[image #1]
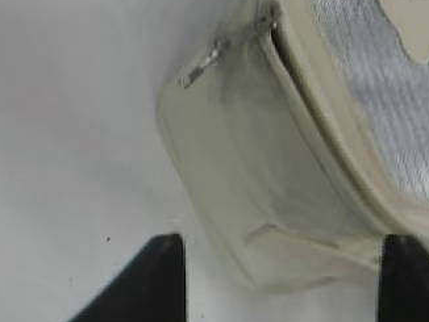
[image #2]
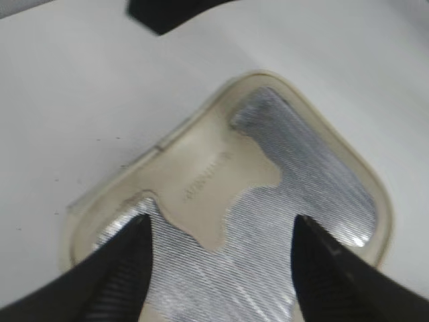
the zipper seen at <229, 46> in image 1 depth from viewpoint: 27 cm
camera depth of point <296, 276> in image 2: 11 cm
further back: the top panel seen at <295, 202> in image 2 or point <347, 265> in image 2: The top panel seen at <295, 202> in image 2
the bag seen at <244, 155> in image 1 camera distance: 29 cm
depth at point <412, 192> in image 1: 25 cm
